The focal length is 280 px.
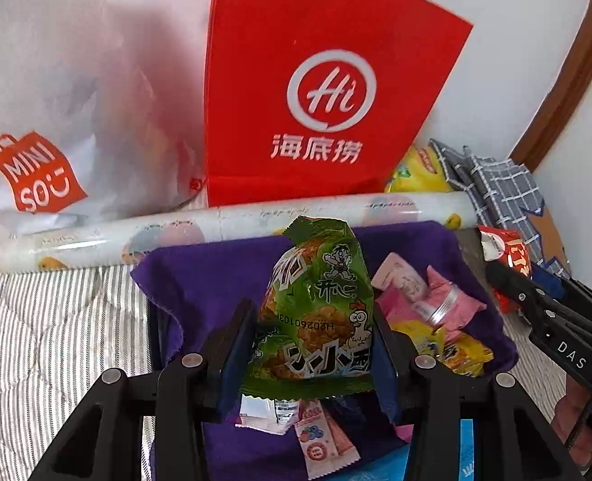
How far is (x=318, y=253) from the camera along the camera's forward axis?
10.7 centimetres

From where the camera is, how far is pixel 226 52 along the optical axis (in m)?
0.177

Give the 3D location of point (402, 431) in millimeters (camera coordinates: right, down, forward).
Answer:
(75, 139, 157)

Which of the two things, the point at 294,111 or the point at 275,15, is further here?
the point at 294,111

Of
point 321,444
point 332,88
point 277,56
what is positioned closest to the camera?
point 321,444

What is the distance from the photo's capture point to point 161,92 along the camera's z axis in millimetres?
261

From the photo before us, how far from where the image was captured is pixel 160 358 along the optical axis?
0.583ft

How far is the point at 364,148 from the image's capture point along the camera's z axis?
285mm

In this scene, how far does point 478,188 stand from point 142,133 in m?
0.447

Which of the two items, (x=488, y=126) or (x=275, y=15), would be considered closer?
(x=275, y=15)

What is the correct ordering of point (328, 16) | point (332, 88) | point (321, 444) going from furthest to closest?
point (332, 88), point (328, 16), point (321, 444)

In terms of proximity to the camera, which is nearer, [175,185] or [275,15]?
[275,15]

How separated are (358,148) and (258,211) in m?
0.127

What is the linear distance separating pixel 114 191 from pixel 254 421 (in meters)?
0.224

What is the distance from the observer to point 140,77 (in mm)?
204

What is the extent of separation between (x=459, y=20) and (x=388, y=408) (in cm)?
29.2

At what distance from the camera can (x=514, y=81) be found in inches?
13.67

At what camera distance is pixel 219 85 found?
0.655 ft

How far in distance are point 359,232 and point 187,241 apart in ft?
0.568

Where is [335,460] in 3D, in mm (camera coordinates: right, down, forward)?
(23, 139, 135)

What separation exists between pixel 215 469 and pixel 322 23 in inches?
13.63

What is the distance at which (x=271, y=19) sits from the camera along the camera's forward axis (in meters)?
0.161

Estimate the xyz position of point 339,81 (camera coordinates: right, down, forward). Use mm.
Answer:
(38, -141, 218)
